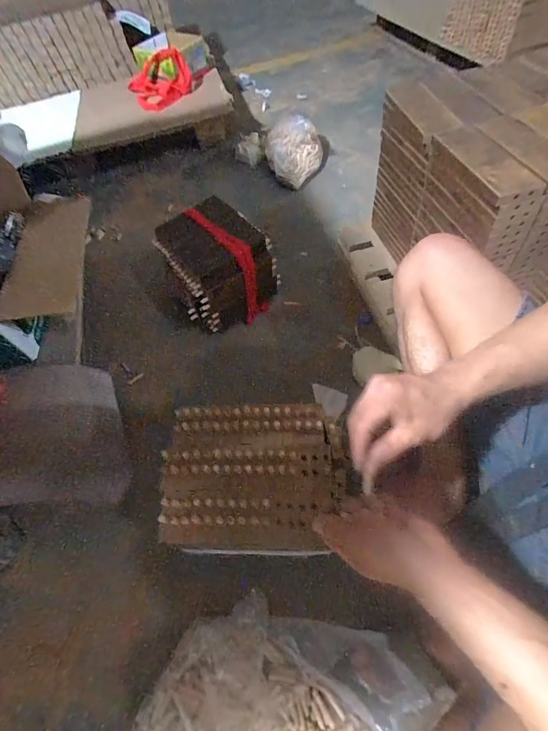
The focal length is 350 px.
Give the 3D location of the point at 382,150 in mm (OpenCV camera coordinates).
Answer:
(217, -429, 705)

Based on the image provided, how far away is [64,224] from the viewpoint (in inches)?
31.03

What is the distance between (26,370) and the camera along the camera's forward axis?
0.655 meters

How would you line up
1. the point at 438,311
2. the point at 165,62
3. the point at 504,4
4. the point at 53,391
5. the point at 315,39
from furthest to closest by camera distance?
the point at 315,39, the point at 165,62, the point at 504,4, the point at 53,391, the point at 438,311

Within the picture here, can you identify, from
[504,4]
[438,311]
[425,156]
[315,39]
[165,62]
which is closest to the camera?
[438,311]

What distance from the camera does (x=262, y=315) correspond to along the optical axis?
88.2 centimetres

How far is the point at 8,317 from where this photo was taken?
2.210ft

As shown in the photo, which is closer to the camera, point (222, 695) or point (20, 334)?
point (222, 695)

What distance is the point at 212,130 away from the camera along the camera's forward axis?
1.263 metres

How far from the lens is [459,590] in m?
0.291

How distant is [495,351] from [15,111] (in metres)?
1.934

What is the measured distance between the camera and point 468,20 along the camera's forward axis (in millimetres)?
1223

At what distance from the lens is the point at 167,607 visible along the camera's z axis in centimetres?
57.6

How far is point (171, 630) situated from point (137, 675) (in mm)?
77

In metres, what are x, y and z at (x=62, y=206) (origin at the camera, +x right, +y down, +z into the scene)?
(-0.471, -0.354, 0.787)

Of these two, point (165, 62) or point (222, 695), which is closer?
point (222, 695)

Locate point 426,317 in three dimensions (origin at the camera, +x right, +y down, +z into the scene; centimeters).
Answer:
(21.3, -6.7, 49.2)

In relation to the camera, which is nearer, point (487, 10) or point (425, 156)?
point (425, 156)

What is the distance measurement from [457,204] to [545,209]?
0.115m

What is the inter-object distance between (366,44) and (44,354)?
193.3 centimetres

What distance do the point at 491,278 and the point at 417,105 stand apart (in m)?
0.334

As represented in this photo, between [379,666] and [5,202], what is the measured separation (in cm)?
96.2

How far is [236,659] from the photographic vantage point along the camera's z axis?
51.9 cm
